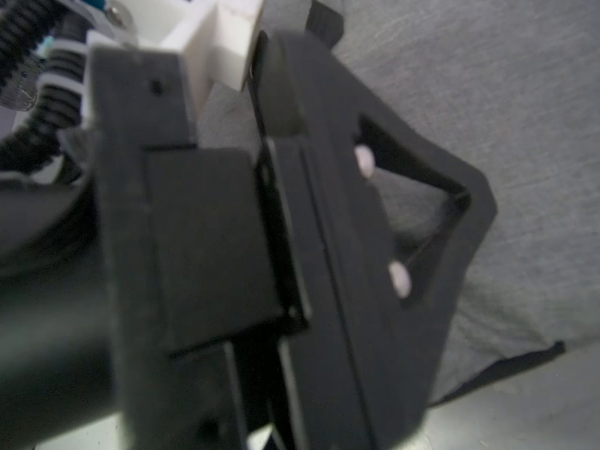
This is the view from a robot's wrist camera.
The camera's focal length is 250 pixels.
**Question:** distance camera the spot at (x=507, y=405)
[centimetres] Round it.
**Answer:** 11

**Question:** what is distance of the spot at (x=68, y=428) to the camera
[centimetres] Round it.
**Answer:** 7

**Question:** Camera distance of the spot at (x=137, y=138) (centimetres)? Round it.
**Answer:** 5

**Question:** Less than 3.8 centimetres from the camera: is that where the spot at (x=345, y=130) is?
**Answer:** No

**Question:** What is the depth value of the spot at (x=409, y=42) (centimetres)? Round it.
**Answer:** 12

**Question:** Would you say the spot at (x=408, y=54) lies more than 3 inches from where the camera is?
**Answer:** Yes

